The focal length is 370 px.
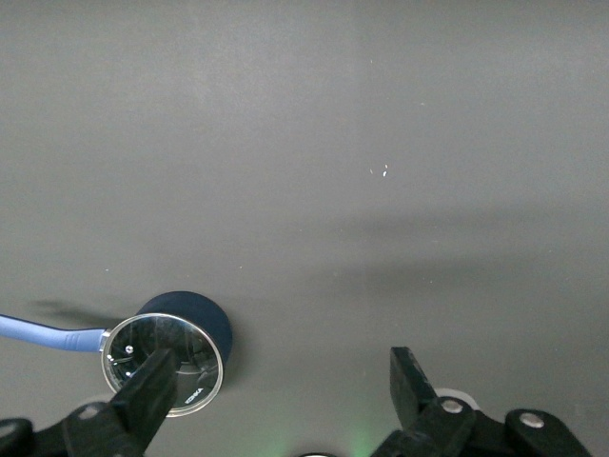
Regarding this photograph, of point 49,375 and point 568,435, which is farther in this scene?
point 49,375

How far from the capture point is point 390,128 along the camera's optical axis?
0.505 metres

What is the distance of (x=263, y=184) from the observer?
20.88 inches

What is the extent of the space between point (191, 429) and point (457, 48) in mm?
736

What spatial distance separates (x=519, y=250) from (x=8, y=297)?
804 millimetres

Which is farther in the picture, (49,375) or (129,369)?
(49,375)

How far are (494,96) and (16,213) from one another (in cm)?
70.8

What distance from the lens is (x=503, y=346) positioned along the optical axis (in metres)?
0.592

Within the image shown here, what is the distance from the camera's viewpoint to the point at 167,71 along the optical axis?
0.491 metres

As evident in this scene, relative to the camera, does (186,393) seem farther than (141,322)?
Yes

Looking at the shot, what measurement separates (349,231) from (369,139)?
13.5 centimetres

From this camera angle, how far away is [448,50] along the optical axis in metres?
0.476

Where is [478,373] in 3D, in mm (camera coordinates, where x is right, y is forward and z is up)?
(283, 607, -234)

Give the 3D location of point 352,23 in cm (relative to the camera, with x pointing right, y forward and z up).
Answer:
(5.8, 47.0, 26.9)

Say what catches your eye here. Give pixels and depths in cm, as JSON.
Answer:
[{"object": "blue handle", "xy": [49, 332], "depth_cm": 51.2}, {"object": "dark blue pot", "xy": [190, 309], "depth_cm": 54.2}]

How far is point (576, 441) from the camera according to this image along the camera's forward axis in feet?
0.292

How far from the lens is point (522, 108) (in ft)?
1.618

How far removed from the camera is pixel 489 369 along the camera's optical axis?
0.605 meters
